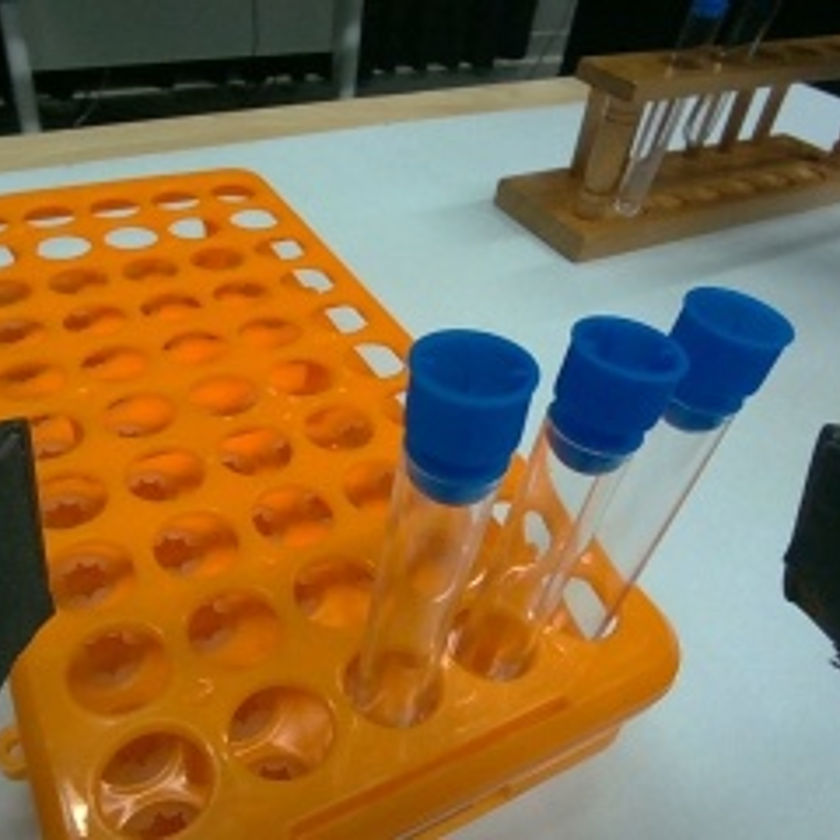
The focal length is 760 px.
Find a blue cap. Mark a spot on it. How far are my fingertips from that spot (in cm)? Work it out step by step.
Where the fingertips would meet: pixel (408, 471), depth ≈ 11.4 cm
Blue cap: pixel (474, 376), depth ≈ 9.7 cm
Forward = object depth - fingertip depth = 9.7 - 11.4 = -1.7 cm
Right of the fingertips ≈ 0.7 cm
Down from the fingertips ≈ -1.3 cm
Distance = √(forward² + right² + down²) = √((-1.7)² + 0.7² + (-1.3)²) = 2.3 cm
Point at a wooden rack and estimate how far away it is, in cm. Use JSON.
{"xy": [757, 176], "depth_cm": 43.8}
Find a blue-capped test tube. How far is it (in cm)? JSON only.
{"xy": [733, 334], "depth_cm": 11.1}
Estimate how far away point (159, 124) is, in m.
0.507
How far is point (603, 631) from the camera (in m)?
0.154
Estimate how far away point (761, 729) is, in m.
0.195
